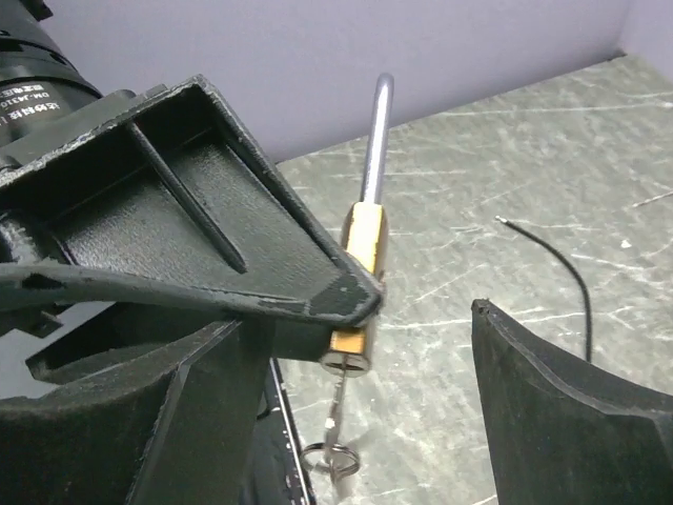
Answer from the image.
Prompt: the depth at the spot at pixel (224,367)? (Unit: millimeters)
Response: The estimated depth of the spot at pixel (224,367) from the camera is 106 millimeters.

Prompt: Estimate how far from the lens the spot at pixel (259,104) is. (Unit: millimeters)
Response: The depth of the spot at pixel (259,104) is 649 millimeters.

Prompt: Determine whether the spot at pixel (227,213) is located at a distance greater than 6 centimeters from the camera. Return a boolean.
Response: true

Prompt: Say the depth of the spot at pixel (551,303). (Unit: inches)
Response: The camera sees the spot at pixel (551,303) at a depth of 19.3 inches.

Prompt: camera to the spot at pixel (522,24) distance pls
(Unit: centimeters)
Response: The distance from the camera to the spot at pixel (522,24) is 67.1 centimeters.

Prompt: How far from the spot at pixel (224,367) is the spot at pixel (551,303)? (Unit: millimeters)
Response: Measured in 3D, the distance from the spot at pixel (551,303) to the spot at pixel (224,367) is 469 millimeters.

